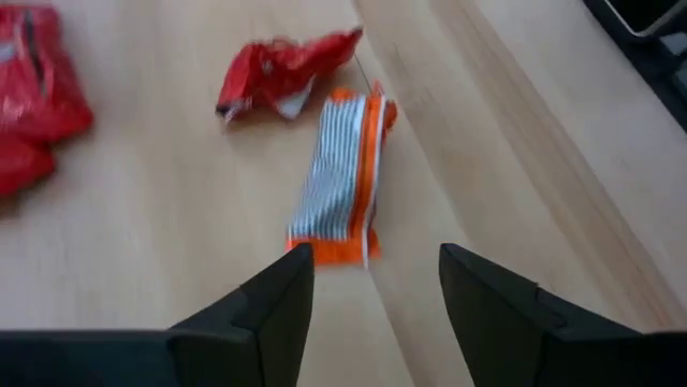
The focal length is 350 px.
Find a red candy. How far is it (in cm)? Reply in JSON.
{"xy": [277, 68], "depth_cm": 15.8}
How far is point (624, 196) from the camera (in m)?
0.169
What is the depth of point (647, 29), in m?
0.184
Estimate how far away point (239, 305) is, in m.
0.066
